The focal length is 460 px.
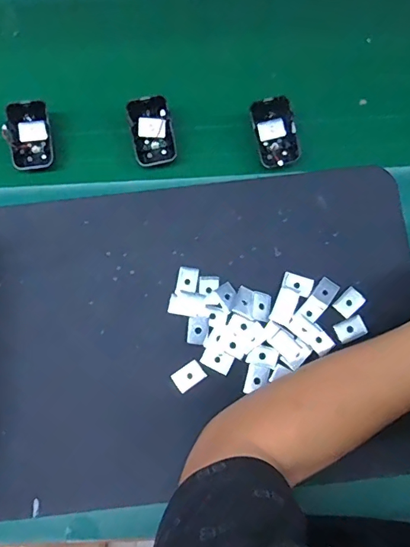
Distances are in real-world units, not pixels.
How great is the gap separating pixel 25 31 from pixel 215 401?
19.07 inches

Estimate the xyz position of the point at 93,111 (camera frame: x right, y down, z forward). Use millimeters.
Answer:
(-124, -180, 512)

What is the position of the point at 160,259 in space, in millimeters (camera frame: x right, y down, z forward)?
(-45, -14, 463)

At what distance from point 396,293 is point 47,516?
0.39 metres

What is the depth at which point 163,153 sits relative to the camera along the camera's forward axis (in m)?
0.50

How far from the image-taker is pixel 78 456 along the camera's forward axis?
427 millimetres

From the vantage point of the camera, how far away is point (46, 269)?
1.511ft

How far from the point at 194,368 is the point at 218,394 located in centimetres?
3.3

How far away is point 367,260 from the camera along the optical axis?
459mm

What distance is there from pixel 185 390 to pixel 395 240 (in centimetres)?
25.7

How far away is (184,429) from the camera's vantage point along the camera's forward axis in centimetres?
42.3

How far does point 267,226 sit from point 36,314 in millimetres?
249

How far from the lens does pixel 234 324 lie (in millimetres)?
441

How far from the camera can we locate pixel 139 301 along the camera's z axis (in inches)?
17.84

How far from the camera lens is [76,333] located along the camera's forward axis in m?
0.45

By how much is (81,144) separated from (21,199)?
90 mm

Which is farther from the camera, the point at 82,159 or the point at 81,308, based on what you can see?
the point at 82,159

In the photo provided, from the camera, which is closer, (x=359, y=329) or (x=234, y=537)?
(x=234, y=537)

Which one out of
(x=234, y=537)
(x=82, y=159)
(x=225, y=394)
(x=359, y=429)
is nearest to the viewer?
(x=234, y=537)

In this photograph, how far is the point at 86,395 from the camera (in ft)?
1.44

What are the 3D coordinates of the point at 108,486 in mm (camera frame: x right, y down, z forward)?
(-89, 196, 419)

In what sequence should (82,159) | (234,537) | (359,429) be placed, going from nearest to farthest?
(234,537)
(359,429)
(82,159)
